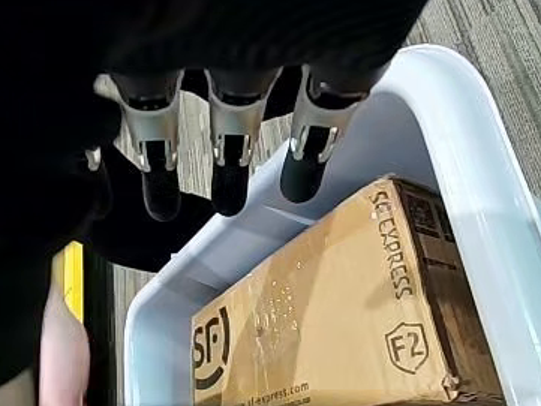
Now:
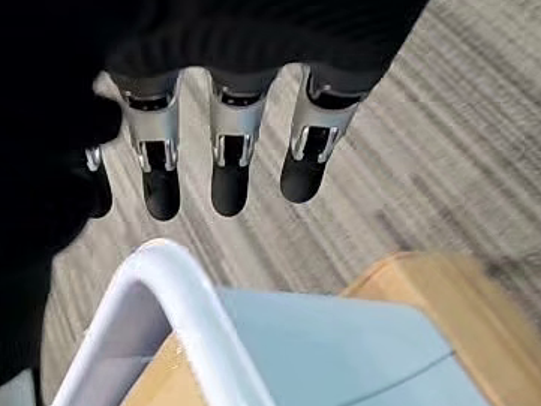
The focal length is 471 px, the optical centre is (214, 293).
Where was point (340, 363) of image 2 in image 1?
out of view
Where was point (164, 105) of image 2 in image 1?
on the gripper
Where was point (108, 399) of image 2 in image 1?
[241, 262]
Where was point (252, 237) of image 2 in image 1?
hidden
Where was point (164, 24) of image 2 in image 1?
on the gripper
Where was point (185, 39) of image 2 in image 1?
on the gripper
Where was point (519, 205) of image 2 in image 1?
out of view
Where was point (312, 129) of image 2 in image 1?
on the gripper
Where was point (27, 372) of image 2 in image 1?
on the gripper
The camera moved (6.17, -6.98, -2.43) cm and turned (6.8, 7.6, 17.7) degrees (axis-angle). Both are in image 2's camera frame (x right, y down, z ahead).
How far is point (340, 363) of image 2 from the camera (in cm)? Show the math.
Match in image 1: out of view, so can't triangulate
Depth ≈ 29.0 cm
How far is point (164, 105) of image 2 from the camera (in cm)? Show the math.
Match in image 1: it moves with the camera, so can't triangulate
Depth ≈ 13.8 cm
